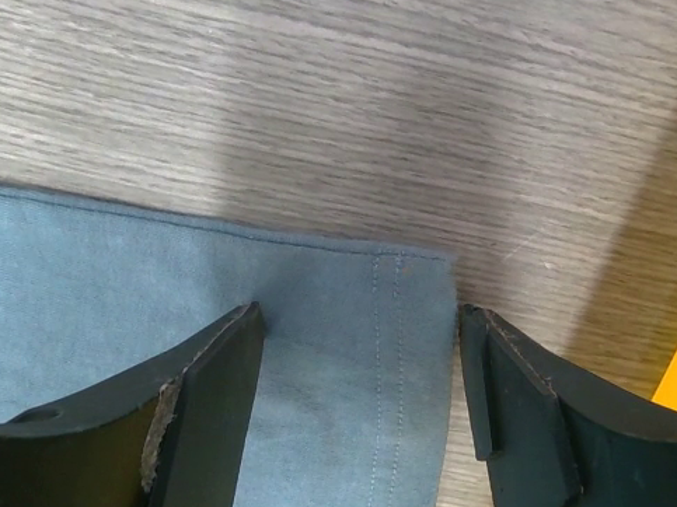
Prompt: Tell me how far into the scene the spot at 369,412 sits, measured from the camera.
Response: 16 centimetres

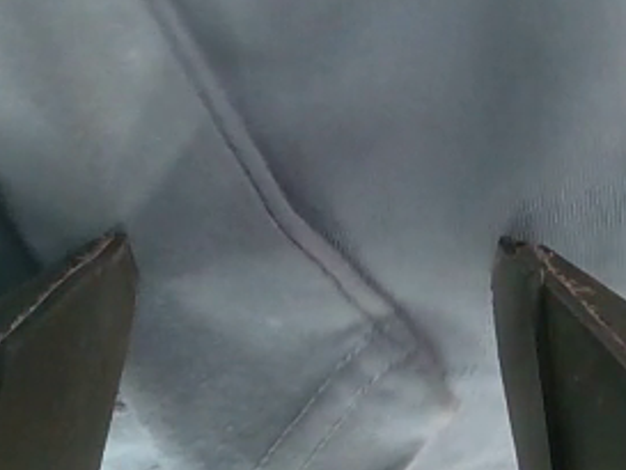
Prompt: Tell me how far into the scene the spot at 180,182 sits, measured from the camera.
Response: 15 centimetres

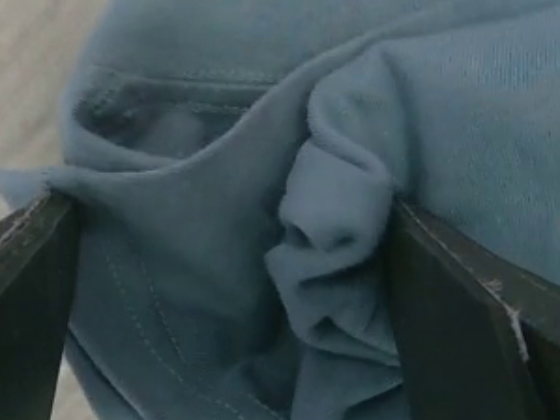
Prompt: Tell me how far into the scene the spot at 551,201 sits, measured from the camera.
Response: 15 centimetres

